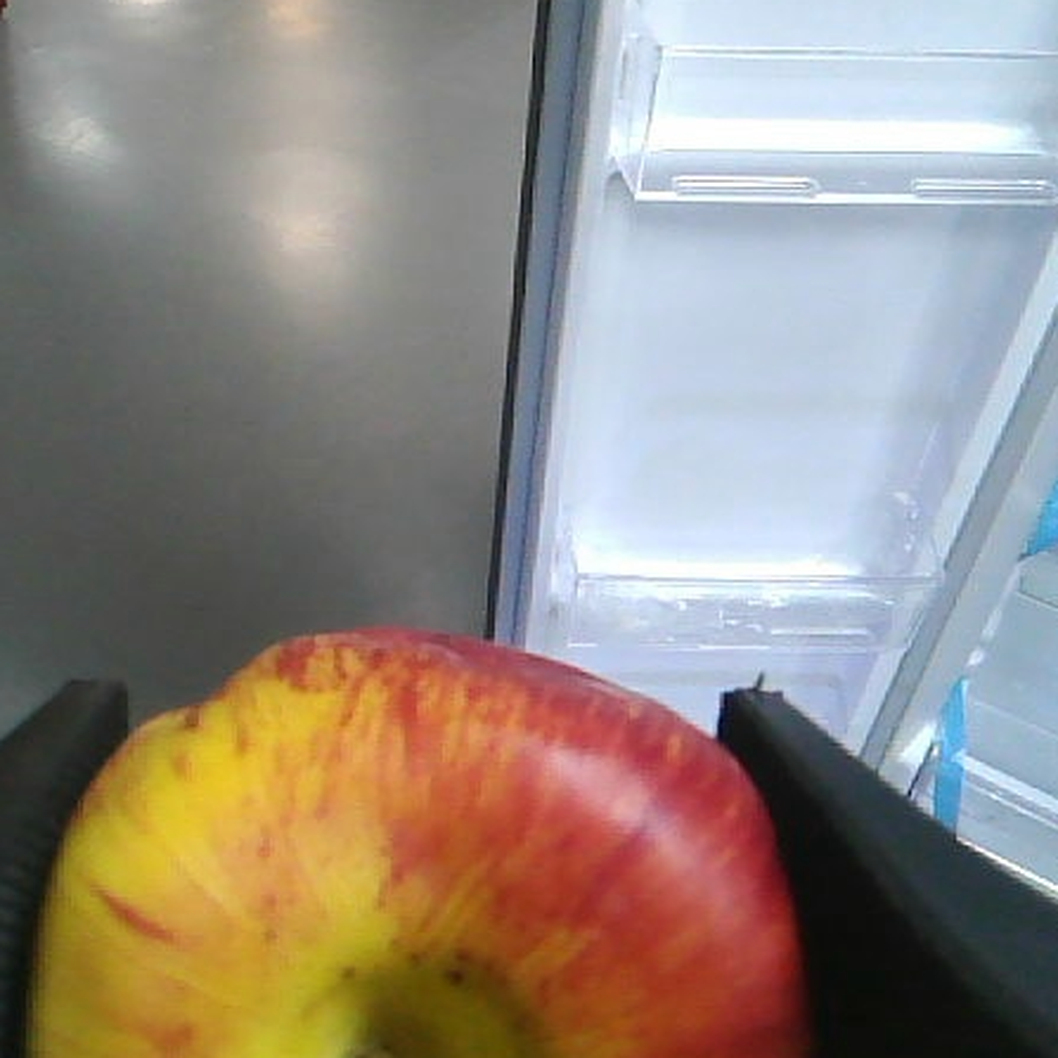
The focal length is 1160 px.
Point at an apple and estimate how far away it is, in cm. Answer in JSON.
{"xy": [417, 857], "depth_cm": 8.9}
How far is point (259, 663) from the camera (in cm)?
10.6
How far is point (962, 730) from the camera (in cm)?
121.0
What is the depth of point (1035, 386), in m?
0.802
